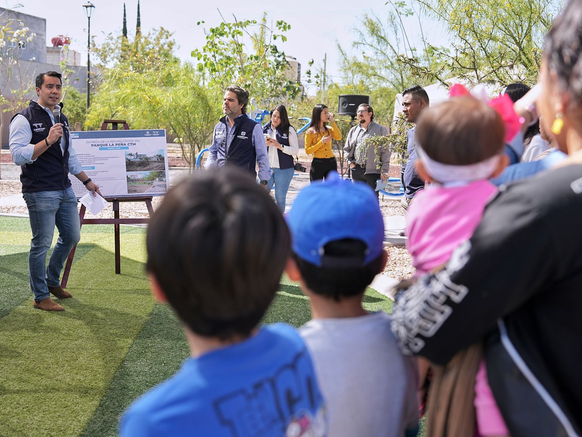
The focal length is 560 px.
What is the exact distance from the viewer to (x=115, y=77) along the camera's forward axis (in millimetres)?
17941

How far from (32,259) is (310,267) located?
3.95 meters

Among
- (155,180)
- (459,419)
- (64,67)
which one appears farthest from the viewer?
(64,67)

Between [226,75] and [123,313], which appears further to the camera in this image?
[226,75]

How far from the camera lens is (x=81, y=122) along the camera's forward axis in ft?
88.7

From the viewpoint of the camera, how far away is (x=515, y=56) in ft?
22.8

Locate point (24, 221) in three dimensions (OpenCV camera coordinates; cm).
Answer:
(-434, 6, 904)

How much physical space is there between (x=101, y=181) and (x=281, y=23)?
26.3ft

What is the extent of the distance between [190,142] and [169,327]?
9.81 metres

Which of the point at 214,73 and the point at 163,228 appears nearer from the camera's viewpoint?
the point at 163,228

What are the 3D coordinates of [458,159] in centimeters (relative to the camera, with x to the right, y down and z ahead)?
(34, -12, 115)

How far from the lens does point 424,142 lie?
1180 millimetres

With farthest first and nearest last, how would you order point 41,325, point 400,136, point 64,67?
1. point 64,67
2. point 400,136
3. point 41,325

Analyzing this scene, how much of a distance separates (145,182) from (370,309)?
277cm

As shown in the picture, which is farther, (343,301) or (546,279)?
(343,301)

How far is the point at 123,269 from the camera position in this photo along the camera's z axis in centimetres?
613

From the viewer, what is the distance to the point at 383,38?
70.0ft

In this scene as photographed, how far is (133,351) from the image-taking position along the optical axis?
386cm

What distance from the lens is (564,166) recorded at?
105 cm

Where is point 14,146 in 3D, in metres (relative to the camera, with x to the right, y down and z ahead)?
(-2.19, -0.57, 4.41)

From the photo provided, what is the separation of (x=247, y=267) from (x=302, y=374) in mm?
279

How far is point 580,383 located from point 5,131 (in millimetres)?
34964

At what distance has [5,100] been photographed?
50.9 ft
